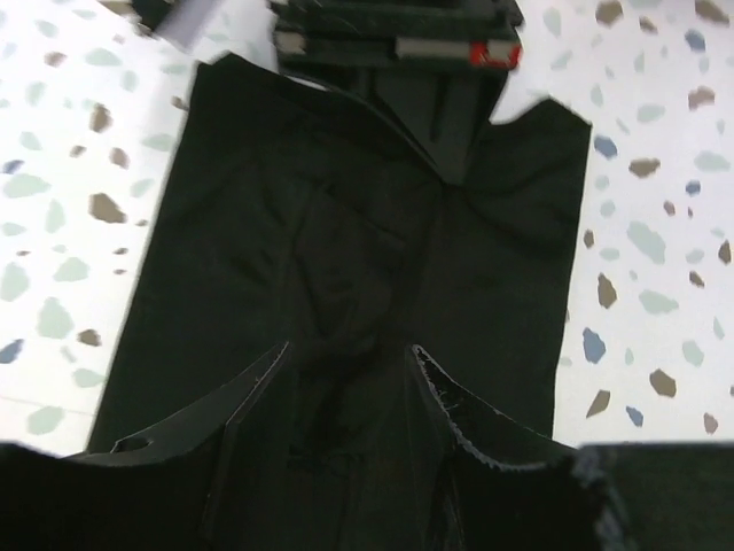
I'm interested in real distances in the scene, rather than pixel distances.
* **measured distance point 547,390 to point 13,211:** 13in
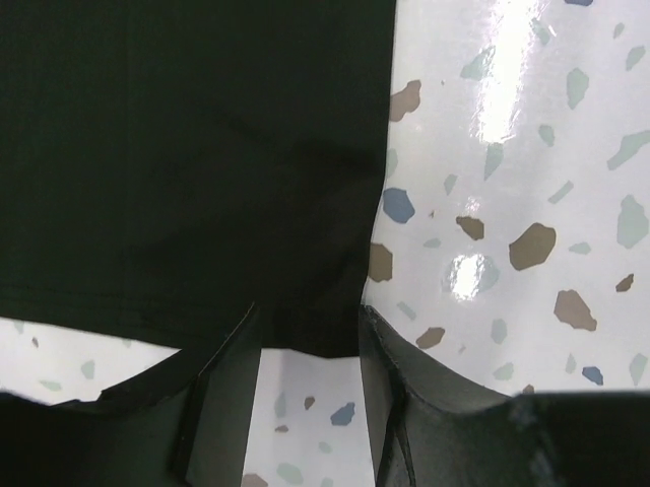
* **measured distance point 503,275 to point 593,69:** 3in
